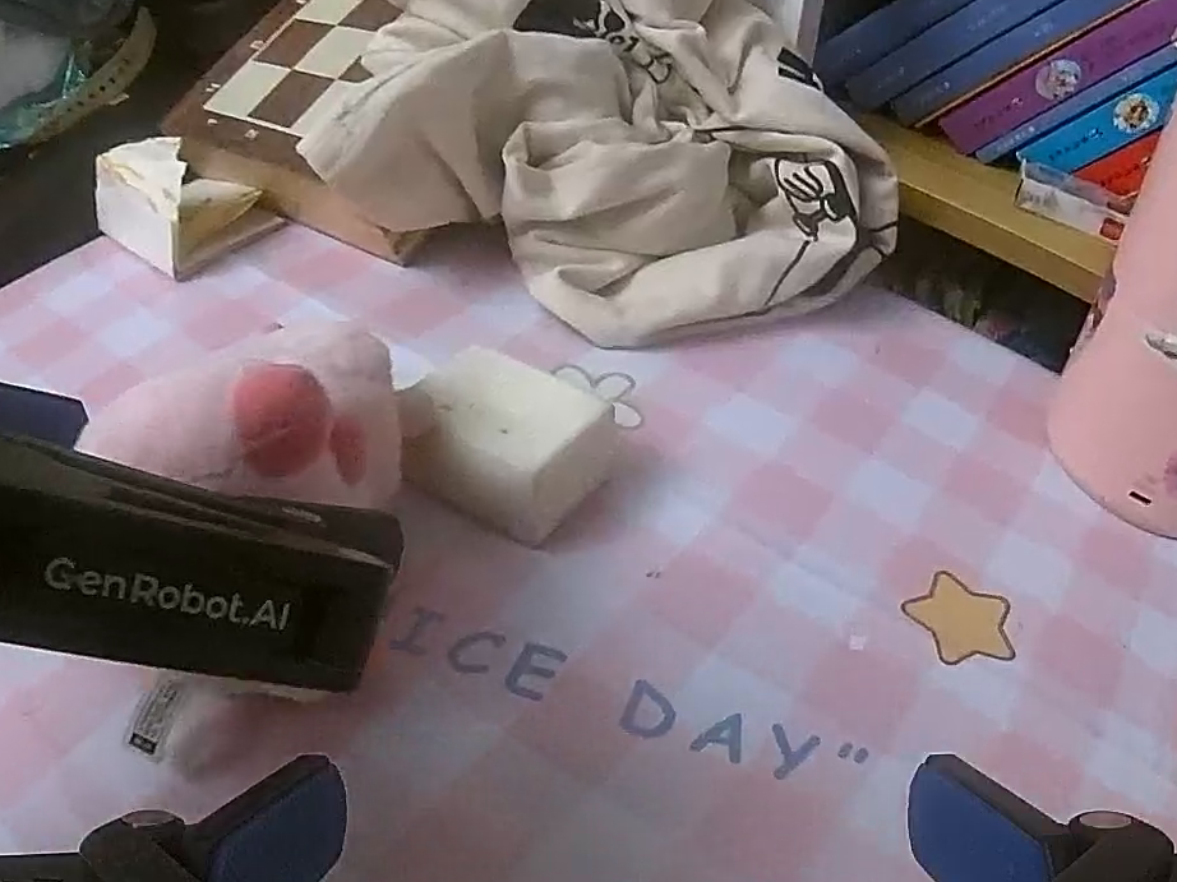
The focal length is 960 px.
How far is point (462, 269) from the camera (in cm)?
37.2
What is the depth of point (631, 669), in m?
0.245
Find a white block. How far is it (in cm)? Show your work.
Location: (515, 447)
Endpoints: (469, 513), (539, 371)
Span in pixels = √((539 - 469)² + (513 - 371)²) = 158 px
Real span ≈ 4.6 cm
Distance from the camera = focal length × real span / span in pixels = 960 × 4.6 / 158 = 27.9 cm
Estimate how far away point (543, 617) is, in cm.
25.4
